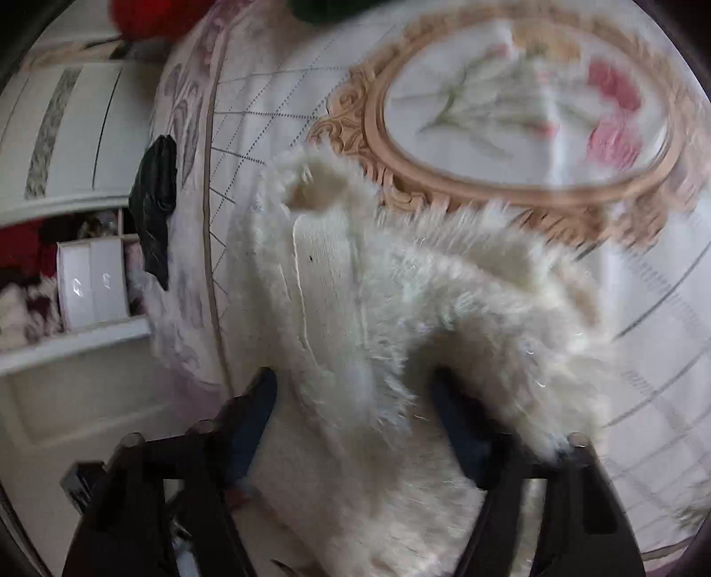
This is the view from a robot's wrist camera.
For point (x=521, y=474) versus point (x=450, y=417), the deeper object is point (x=450, y=417).
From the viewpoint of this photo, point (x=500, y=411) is 7.4 cm away.
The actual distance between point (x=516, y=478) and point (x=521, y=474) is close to 0.2 cm.
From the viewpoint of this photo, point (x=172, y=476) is 5.0 cm away.
